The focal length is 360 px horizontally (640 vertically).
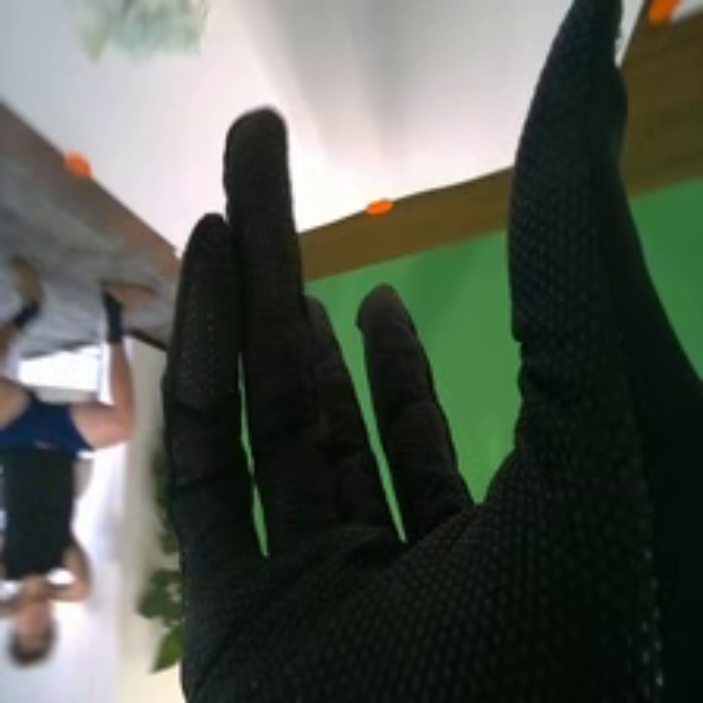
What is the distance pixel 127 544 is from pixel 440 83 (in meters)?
2.684

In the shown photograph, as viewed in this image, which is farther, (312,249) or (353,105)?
(312,249)

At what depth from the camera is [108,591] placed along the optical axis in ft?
7.128

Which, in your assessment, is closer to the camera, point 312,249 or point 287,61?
point 287,61

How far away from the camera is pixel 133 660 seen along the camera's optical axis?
2.164m

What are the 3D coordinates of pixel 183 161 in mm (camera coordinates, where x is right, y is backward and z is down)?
(-102, -211, -63)

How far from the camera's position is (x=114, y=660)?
6.888ft

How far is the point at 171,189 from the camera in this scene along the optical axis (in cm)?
22.9

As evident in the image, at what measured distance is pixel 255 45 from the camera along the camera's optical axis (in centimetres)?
16.1

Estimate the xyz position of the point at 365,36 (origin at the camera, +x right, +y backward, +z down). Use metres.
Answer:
(0.005, -0.161, -0.080)

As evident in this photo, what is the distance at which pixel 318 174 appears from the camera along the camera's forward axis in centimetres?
23.0

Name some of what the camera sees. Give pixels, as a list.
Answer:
- blurred pale bloom [145,20]

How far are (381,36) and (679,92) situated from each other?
176 mm

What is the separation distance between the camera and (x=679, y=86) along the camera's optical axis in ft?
0.645

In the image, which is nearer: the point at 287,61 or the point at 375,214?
the point at 287,61

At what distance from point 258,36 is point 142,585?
2.669 m

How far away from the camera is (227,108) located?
0.185 meters

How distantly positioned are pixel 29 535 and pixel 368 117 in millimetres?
2282
